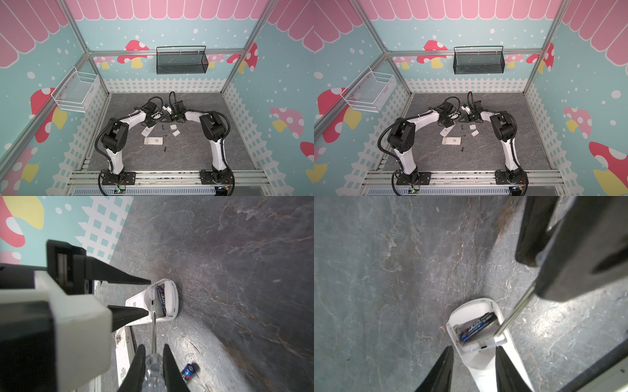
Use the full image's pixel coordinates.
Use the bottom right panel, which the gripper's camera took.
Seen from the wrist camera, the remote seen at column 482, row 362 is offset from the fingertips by 0.4 in to the right.
